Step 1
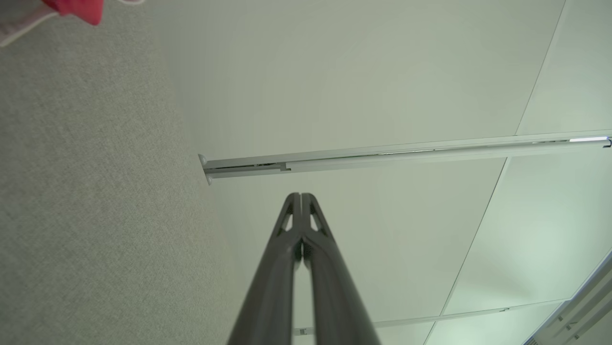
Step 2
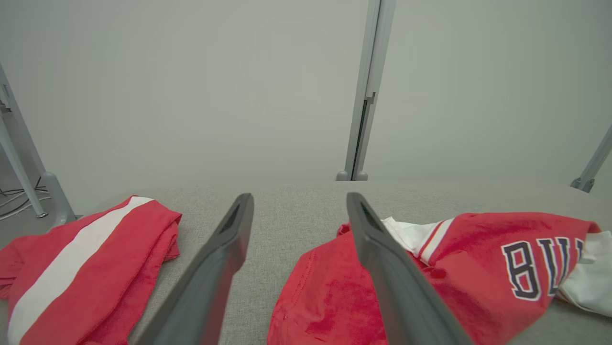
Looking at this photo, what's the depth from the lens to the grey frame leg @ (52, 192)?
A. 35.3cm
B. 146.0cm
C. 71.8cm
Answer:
C. 71.8cm
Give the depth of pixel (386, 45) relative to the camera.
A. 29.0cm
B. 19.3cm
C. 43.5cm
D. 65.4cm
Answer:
D. 65.4cm
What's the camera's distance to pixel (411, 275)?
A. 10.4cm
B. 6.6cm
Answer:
B. 6.6cm
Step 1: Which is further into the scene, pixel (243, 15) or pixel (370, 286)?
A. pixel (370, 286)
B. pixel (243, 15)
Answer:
A. pixel (370, 286)
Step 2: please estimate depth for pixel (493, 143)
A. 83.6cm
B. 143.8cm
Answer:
A. 83.6cm
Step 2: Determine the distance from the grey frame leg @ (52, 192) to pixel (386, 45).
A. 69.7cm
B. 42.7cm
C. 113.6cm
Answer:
C. 113.6cm
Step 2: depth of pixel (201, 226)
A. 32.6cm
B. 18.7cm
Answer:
A. 32.6cm
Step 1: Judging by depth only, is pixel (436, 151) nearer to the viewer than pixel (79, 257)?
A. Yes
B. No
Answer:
B. No
